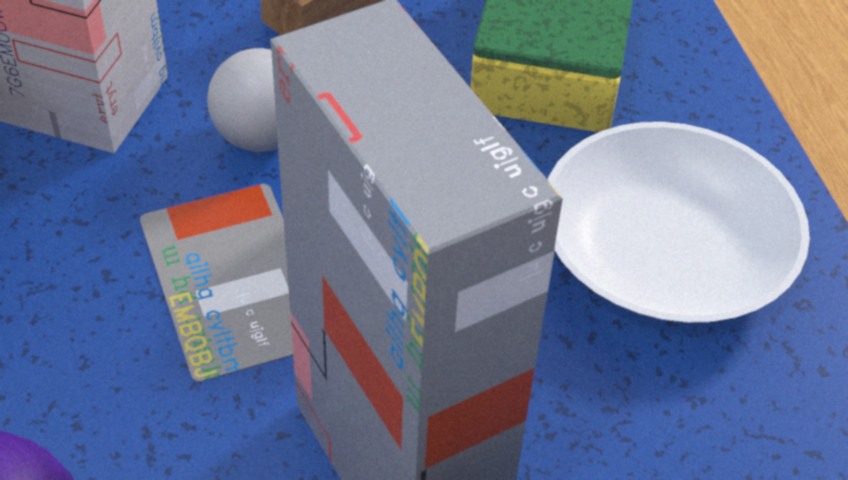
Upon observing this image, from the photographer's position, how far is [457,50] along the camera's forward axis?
60.6 centimetres

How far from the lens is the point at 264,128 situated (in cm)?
53.4

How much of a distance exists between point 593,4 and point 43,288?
256 mm

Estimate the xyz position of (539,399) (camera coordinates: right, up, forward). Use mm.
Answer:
(42, -58, 484)

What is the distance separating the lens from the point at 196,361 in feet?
1.605

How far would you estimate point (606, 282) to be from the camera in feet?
1.678

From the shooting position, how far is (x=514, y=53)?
54.9cm

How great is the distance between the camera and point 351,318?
376 millimetres

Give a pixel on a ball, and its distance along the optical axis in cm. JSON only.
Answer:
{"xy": [245, 101], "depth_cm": 53.0}

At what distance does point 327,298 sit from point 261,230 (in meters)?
0.147

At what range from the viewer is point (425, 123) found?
12.94 inches

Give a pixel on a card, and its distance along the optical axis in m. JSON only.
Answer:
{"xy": [224, 279], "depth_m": 0.515}

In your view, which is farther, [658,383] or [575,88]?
[575,88]

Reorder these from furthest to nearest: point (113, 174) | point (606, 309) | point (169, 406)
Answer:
point (113, 174)
point (606, 309)
point (169, 406)

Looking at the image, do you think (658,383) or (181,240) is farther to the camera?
(181,240)

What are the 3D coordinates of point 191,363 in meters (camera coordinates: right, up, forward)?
(-0.085, -0.045, 0.489)

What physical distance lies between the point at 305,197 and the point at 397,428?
0.070m

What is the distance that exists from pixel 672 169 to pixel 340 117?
0.254 meters

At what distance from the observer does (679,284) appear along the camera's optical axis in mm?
516
